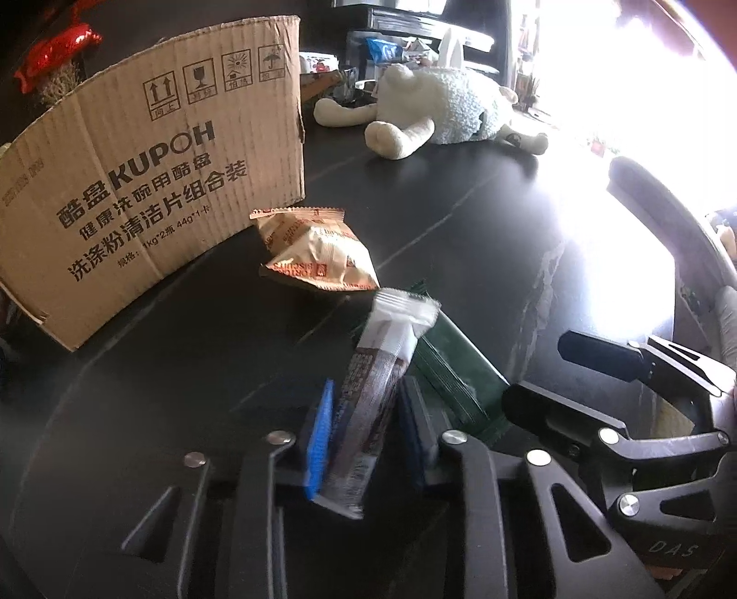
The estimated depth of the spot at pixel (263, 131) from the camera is fourteen centimetres.
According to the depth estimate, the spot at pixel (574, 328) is sixteen centimetres from the camera.
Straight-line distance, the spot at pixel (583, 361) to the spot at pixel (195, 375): twenty-two centimetres.
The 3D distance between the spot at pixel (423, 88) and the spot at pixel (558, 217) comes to twenty-one centimetres.
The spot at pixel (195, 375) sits thirteen centimetres from the camera.
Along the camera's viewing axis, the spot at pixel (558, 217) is twenty-four centimetres out.
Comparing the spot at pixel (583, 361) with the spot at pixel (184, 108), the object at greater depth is the spot at pixel (583, 361).
